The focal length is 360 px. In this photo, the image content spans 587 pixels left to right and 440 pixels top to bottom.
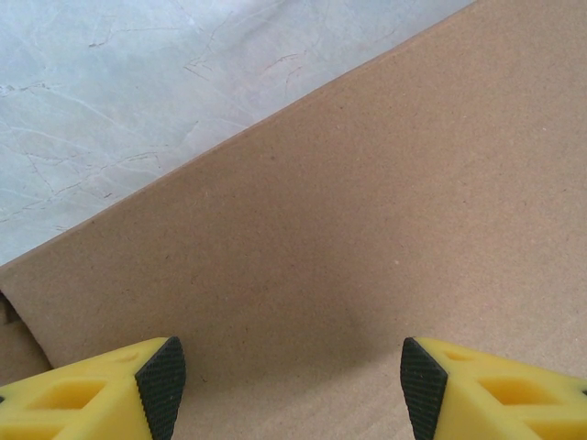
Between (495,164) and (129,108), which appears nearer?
(129,108)

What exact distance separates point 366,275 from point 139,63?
0.125 meters

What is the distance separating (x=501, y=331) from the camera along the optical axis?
0.164 meters

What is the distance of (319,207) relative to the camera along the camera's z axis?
5.80 inches

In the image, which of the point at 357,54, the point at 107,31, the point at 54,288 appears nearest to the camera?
the point at 54,288

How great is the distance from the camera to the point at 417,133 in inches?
6.15

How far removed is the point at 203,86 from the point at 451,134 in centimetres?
10.9

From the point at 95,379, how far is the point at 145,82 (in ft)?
0.362

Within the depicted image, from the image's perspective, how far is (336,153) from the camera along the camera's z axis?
0.149 metres

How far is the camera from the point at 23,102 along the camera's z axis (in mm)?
132

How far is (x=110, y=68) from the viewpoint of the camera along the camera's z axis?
0.452 feet

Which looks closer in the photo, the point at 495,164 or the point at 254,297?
the point at 254,297

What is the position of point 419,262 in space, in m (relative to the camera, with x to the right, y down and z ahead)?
(0.057, 0.018, 0.157)

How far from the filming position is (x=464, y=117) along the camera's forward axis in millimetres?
161

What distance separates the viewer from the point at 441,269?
0.520ft

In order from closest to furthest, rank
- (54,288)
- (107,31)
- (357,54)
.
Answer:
(54,288), (107,31), (357,54)

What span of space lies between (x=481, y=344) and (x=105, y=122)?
0.185 m

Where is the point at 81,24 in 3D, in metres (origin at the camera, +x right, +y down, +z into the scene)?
(-0.079, -0.075, 0.136)

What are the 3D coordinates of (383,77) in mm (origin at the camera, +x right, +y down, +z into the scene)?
(41, -62, 154)

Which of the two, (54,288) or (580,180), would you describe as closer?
(54,288)

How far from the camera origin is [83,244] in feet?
0.386

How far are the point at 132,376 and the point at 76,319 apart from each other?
0.053m

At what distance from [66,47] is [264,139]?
0.269 ft
